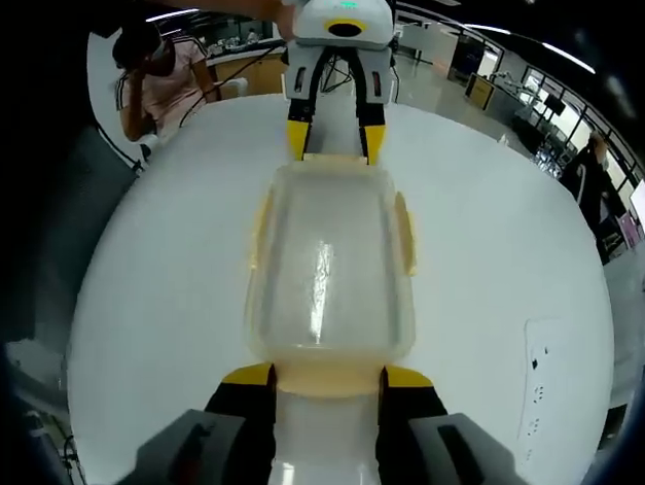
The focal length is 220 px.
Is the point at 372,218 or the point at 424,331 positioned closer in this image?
the point at 424,331

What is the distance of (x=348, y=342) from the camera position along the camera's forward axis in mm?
126

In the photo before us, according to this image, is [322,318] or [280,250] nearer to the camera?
[322,318]

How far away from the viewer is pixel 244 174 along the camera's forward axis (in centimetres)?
24.0

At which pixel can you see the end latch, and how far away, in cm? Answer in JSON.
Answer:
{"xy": [328, 382], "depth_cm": 10.3}

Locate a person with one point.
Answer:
(165, 79)

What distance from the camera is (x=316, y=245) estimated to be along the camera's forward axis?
165 millimetres

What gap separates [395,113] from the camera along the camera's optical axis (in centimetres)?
35.6

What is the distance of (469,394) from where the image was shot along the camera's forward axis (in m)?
0.118

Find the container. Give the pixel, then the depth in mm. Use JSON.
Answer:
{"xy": [329, 270], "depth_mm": 154}

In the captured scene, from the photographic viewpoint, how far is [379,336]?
12.8 centimetres

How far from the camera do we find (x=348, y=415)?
118mm

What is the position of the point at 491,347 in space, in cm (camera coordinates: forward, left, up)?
(13.9, -15.9, -9.4)

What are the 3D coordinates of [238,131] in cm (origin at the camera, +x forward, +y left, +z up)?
(30.1, 13.7, 18.4)

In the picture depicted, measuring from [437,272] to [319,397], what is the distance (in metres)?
0.148

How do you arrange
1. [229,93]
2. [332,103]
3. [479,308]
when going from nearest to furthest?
[479,308] → [332,103] → [229,93]

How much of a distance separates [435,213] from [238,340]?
0.758 feet

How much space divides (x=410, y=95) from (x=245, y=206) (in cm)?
333.8

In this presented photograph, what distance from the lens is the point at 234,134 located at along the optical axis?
295mm

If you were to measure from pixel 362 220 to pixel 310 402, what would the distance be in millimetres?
149
